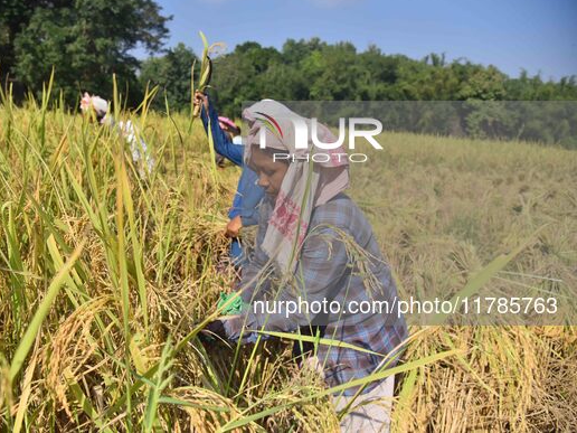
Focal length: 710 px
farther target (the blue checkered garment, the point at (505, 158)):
point at (505, 158)
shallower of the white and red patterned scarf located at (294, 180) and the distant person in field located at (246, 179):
white and red patterned scarf
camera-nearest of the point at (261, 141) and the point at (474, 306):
point at (261, 141)
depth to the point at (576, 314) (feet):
9.5
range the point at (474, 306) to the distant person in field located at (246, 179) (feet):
3.4
